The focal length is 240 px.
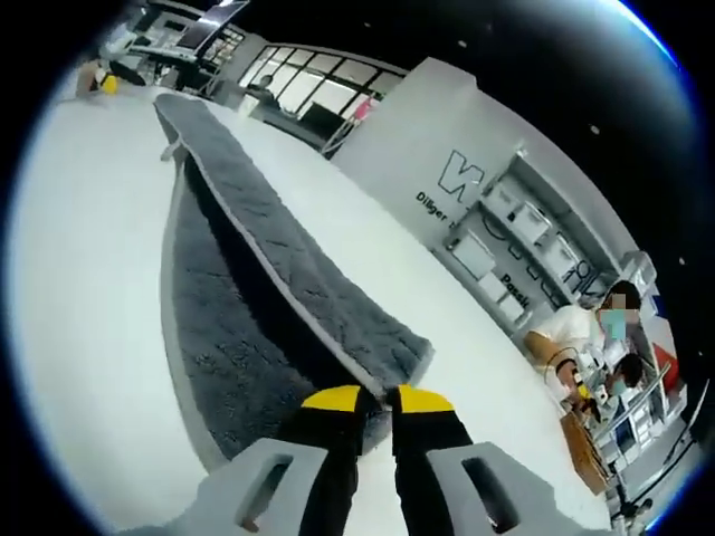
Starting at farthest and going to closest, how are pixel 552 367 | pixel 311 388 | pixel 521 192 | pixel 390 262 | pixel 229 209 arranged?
pixel 521 192 > pixel 552 367 > pixel 390 262 > pixel 229 209 > pixel 311 388

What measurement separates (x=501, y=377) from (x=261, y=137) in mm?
854

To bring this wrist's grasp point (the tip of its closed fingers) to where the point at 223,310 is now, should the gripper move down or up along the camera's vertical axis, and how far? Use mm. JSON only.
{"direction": "up", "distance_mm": 38}

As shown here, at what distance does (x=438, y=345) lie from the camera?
300 millimetres

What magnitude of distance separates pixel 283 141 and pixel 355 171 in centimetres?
215.2

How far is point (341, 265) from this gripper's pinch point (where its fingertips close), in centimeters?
18.0

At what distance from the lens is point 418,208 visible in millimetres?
2540

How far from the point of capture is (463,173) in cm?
228.4

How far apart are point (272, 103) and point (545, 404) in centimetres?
338.8

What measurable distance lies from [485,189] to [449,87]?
141.0 cm

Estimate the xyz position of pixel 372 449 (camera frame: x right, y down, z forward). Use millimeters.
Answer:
(1, 99, 111)

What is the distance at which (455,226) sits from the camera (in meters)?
2.37

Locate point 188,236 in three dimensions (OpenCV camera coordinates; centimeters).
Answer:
(-11.9, -2.8, 11.9)

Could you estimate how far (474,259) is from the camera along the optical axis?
1997mm

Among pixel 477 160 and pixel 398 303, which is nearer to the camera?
pixel 398 303

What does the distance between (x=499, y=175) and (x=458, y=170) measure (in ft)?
1.54

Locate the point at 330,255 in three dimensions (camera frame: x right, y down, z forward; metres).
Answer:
(-0.050, -0.029, 0.286)

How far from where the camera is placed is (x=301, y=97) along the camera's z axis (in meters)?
3.70

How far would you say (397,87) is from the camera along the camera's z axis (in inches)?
87.96

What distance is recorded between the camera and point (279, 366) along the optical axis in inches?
4.26

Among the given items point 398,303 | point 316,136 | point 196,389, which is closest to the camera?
point 196,389

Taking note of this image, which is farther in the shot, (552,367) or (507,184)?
(507,184)

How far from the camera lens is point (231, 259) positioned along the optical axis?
0.13 metres

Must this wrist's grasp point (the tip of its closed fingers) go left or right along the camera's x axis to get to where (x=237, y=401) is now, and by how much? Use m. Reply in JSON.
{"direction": "left", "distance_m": 0.071}

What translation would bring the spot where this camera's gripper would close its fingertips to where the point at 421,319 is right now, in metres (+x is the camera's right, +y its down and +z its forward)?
(0.061, 0.003, 0.201)

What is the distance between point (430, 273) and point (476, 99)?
2.80m

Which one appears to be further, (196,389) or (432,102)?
(432,102)
